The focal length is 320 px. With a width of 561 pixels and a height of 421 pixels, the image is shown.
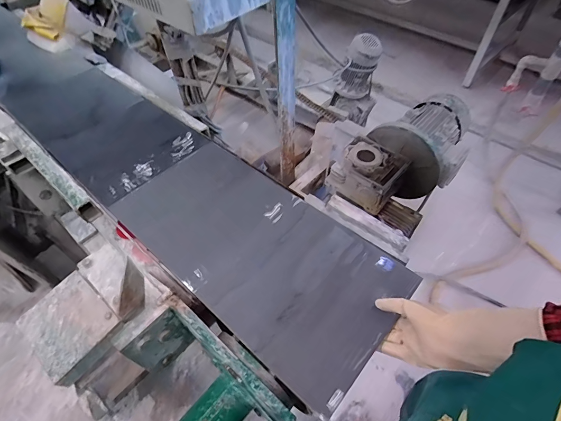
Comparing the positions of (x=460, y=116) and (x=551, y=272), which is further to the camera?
(x=551, y=272)

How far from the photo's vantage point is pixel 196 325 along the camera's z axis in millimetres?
608

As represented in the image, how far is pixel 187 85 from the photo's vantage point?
3.017 feet

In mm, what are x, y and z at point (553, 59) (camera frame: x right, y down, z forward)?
(1231, -681, 1445)

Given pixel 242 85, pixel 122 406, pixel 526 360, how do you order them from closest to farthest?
pixel 526 360, pixel 122 406, pixel 242 85

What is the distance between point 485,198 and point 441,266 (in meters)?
0.43

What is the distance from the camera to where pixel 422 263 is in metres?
1.76

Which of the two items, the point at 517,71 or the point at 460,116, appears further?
the point at 517,71

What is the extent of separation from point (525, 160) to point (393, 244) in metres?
1.96

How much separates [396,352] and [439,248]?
1394 mm

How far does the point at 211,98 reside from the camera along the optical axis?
2160 mm

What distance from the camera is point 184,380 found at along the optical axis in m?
1.21

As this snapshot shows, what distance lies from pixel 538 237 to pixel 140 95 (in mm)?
1925

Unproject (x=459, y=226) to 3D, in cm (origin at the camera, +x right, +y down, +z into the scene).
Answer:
(96.3, 8.6, 172.1)

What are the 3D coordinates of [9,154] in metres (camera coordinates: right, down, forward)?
(-0.770, -0.159, 0.917)

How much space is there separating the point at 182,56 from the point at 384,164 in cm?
60.1

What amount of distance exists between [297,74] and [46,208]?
6.743 ft

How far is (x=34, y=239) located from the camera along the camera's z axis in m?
1.50

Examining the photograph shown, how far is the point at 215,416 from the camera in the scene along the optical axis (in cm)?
57.0

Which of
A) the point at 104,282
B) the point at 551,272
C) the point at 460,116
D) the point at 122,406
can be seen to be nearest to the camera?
the point at 460,116

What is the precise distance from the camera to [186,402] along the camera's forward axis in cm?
116.4

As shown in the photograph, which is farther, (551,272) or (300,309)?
(551,272)

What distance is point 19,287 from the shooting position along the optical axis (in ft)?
4.73
